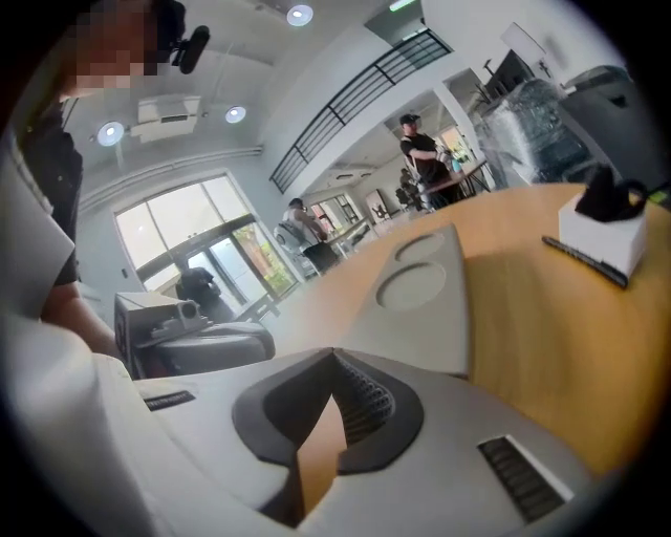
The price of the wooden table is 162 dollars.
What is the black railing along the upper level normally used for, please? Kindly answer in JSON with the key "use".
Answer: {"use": "keeping people from falling off the edge"}
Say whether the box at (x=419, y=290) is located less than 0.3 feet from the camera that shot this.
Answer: No
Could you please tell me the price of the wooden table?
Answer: 162 dollars
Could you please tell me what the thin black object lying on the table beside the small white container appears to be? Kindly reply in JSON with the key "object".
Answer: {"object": "pen"}
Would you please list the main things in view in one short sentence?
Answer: In view are a wooden table, a grey board with round recesses, a white container, a black pen, several people, large windows and an upper-level railing.
